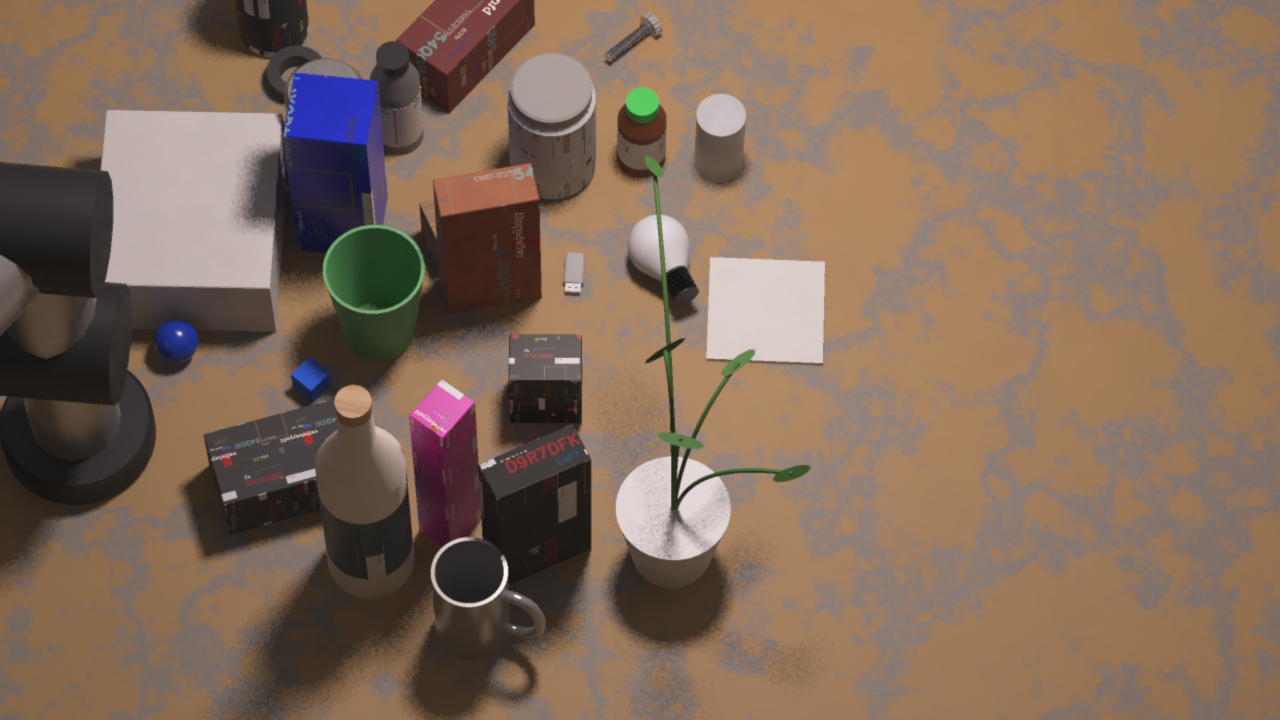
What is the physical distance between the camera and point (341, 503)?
333.4 centimetres

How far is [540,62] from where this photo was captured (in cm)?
359.4

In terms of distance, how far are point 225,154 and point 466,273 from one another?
249mm

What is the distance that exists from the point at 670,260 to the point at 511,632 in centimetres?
38.7

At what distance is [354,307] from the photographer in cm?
362.0

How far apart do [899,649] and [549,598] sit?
309 mm

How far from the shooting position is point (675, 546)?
11.229 feet

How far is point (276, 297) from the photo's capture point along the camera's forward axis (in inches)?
142.25

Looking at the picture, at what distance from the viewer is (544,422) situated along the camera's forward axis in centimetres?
357.6

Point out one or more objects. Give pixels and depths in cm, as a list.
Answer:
- cylinder (719,137): 362.6 cm
- box (545,378): 350.6 cm

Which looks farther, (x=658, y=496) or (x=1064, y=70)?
(x=1064, y=70)

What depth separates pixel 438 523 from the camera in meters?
3.480

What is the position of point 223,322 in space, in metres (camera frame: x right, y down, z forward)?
(-0.376, -0.034, 3.603)

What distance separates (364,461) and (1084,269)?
0.746m

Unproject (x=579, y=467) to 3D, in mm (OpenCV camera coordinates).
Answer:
(-51, 91, 3365)

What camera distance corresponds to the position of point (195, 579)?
137.85 inches

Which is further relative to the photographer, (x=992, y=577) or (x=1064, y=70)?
(x=1064, y=70)
